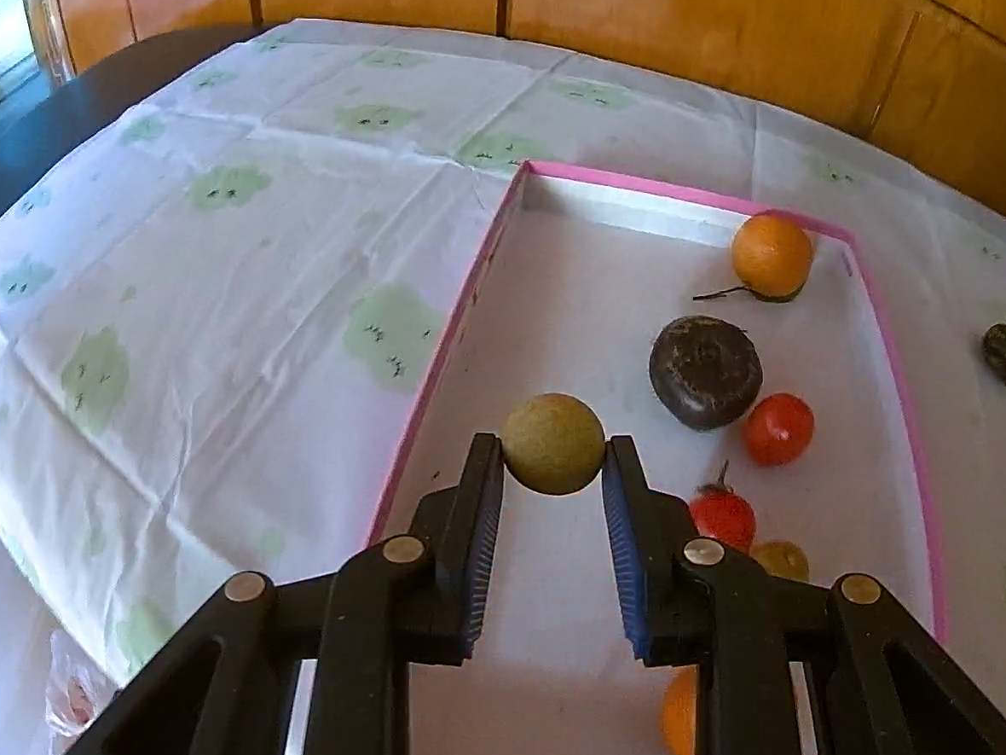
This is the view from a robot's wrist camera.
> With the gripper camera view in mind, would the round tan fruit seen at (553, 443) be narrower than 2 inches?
Yes
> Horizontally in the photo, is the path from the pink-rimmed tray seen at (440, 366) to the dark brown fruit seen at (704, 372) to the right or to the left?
Right
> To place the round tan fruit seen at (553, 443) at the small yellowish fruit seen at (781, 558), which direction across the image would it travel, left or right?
Right
